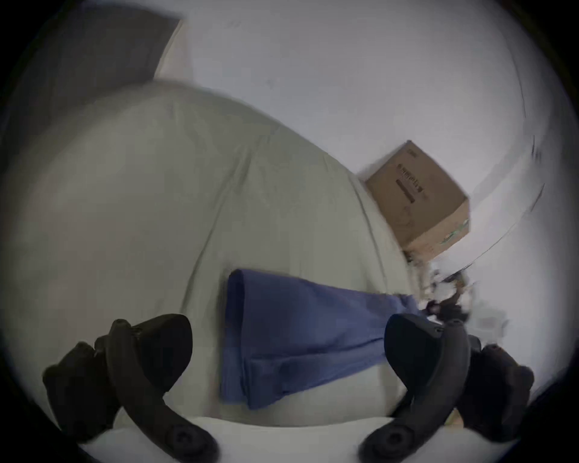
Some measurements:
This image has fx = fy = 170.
From the surface at x=311, y=131 to the surface at x=213, y=107 it is 21.3 inches.
The surface at x=386, y=120 sits 30.9 inches from the camera.
The camera's distance to the surface at x=213, y=107 is greater than its distance to the surface at x=187, y=248 by 14.1 inches.
The estimated depth of the surface at x=311, y=131 from the camera is 33.6 inches.
The camera sees the surface at x=202, y=293 at a depth of 6.3 inches.
